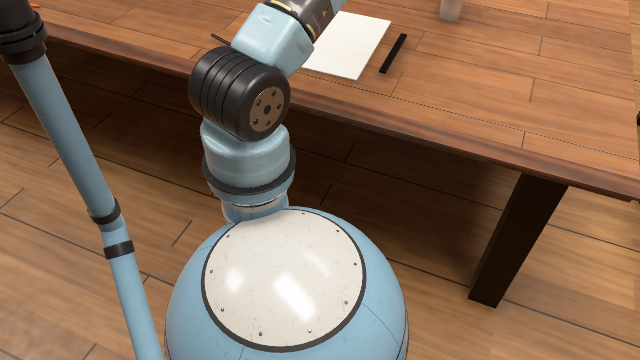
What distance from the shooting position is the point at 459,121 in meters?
1.133

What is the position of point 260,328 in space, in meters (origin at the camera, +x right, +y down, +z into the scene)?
(-0.102, 0.255, 0.801)

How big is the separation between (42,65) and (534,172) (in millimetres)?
942

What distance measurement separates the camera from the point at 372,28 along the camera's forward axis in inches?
55.77

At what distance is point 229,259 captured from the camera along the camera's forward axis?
88.1 cm

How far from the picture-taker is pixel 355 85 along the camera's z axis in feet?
4.031

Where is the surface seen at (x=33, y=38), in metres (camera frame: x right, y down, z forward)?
(-0.249, -0.123, 0.406)

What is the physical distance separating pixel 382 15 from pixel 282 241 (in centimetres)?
92.1

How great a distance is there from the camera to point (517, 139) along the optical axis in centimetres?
109.1

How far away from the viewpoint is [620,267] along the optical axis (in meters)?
1.759

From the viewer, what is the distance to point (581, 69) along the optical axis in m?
1.293

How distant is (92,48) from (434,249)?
135.6cm

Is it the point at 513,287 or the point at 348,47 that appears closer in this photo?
the point at 348,47

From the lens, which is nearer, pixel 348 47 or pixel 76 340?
pixel 348 47

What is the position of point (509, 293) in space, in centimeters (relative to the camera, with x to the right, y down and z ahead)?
(68.3, 40.9, 167.8)

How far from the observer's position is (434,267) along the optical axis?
68.84 inches

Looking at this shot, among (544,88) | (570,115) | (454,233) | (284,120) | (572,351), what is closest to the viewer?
(570,115)

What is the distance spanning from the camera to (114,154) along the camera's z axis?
2.142 meters

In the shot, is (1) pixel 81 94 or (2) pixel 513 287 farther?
(1) pixel 81 94

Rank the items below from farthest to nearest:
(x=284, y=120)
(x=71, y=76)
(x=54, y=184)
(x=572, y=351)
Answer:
(x=71, y=76), (x=284, y=120), (x=54, y=184), (x=572, y=351)

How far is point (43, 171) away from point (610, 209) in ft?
8.039

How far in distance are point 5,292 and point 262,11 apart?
4.928 ft

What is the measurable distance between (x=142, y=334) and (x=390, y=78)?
35.69 inches
